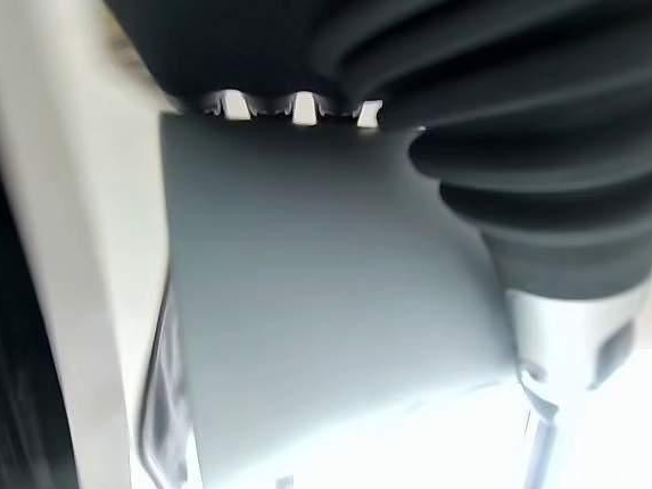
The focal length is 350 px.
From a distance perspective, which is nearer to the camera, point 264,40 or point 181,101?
point 264,40

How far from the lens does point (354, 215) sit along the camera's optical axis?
0.084m

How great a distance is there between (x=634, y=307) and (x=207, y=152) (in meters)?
0.094

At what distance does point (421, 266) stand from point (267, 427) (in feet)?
0.161

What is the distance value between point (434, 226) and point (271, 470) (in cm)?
6.6

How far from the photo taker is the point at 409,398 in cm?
7.9

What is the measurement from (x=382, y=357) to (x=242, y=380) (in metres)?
0.031

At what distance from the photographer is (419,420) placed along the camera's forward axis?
3.14 inches

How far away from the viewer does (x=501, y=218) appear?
0.063 meters

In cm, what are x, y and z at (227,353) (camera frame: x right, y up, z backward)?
(-2.1, -2.3, -7.4)

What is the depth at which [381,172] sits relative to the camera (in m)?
0.090

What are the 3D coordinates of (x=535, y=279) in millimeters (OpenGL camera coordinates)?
(41, -7, -67)

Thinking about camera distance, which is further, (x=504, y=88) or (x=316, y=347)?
(x=316, y=347)

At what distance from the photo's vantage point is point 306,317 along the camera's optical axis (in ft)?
0.255

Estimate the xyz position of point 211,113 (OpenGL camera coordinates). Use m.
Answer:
(-0.031, 0.035, -0.098)

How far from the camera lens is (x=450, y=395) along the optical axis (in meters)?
0.082

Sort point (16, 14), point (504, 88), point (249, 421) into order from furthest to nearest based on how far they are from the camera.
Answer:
point (16, 14) → point (249, 421) → point (504, 88)

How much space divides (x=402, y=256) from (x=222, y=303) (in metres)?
0.042

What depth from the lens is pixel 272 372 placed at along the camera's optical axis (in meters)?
0.075

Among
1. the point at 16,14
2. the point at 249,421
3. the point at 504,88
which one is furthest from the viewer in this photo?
the point at 16,14

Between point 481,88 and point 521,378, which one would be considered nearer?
point 481,88

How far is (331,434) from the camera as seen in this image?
7.5 cm
